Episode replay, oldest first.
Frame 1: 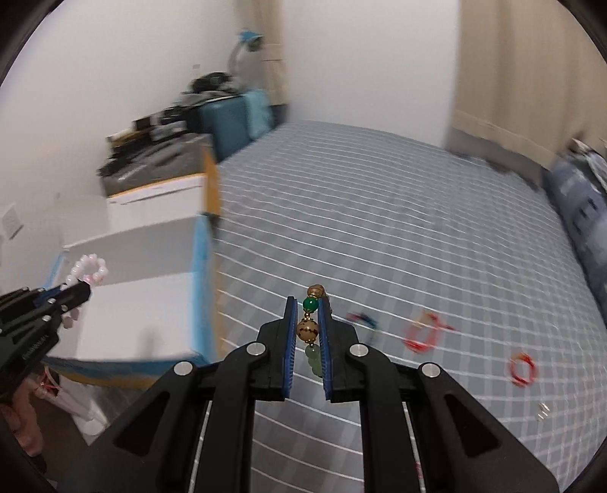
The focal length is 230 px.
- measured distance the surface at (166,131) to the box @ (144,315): 72.9 centimetres
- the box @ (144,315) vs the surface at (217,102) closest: the box @ (144,315)
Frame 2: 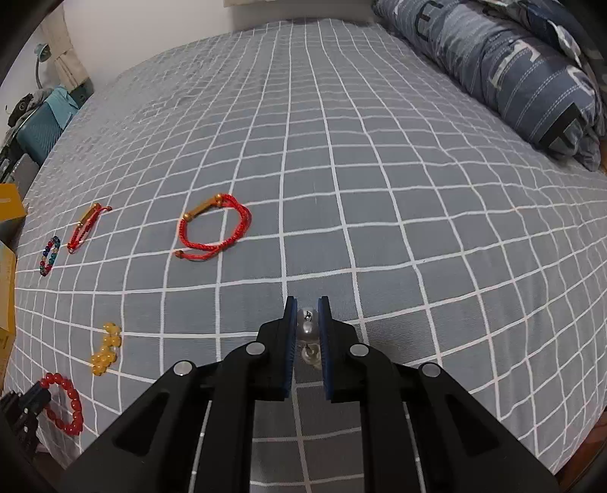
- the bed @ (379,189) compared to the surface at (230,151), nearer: the bed @ (379,189)
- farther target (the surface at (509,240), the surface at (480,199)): the surface at (480,199)
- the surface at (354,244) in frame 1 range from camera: 49.5 centimetres
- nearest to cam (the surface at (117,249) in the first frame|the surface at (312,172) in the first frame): the surface at (117,249) in the first frame
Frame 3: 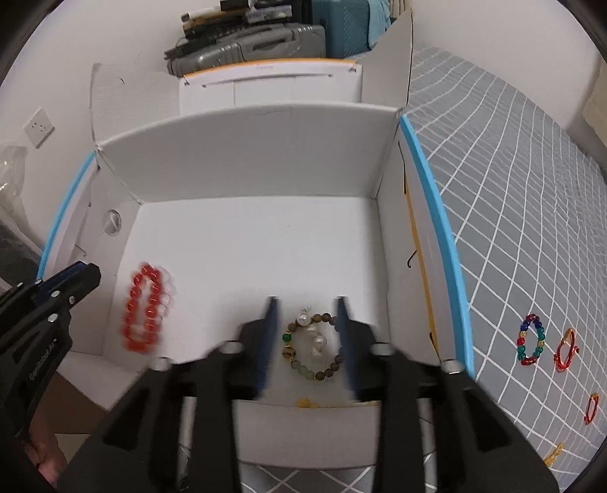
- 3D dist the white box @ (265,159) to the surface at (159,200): 17.6 centimetres
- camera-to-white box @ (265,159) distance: 22.2 centimetres
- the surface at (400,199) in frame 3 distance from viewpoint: 18.3 centimetres
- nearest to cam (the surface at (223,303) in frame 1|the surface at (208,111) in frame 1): the surface at (223,303) in frame 1
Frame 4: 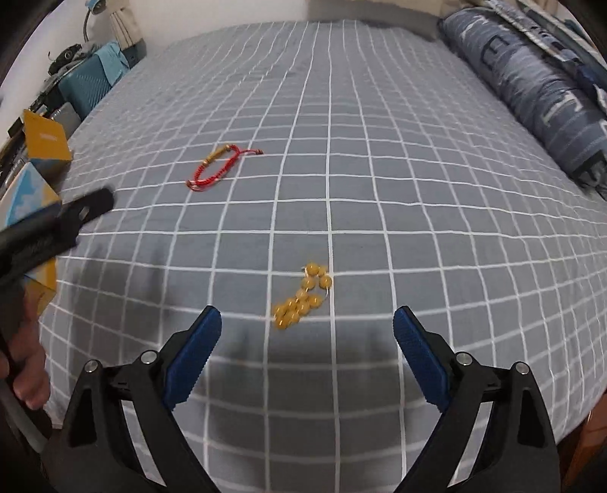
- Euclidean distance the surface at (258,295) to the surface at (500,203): 31.1 centimetres
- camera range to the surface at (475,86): 48.0 centimetres
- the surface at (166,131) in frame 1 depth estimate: 70.0 centimetres
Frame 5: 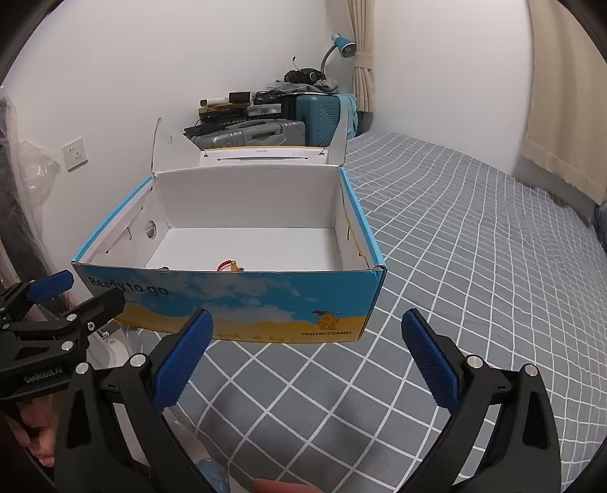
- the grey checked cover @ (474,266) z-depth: 37.0 centimetres
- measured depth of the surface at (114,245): 24.5 centimetres
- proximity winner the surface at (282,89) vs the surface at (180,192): the surface at (180,192)
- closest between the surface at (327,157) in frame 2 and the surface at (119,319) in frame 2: the surface at (119,319) in frame 2
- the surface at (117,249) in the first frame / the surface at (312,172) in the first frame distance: 63.5 centimetres
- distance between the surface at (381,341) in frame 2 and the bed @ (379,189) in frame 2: 13.4 centimetres
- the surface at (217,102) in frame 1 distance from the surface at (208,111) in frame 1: 5.9 centimetres
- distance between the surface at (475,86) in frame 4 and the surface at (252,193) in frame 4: 80.3 centimetres
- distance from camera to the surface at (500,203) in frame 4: 22.9 centimetres
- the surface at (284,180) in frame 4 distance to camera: 24.0 centimetres
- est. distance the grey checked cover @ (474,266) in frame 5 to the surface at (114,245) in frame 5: 60.8 centimetres
